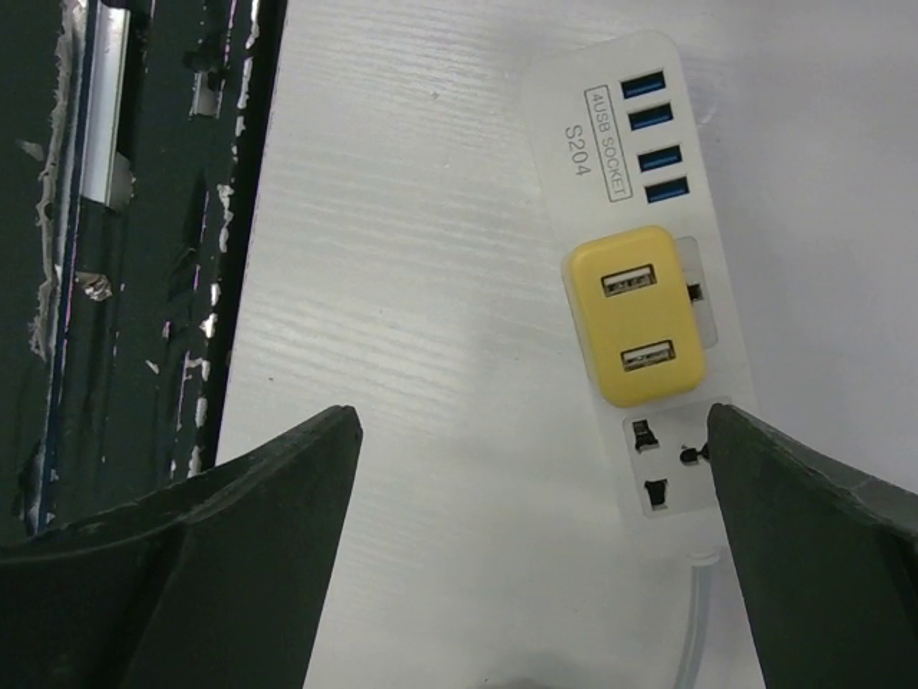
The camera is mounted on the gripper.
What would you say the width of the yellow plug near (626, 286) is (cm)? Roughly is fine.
3 centimetres

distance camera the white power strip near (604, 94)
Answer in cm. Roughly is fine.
18 centimetres

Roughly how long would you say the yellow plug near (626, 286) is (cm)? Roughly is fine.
4 centimetres

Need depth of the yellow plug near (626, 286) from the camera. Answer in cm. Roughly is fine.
14 centimetres

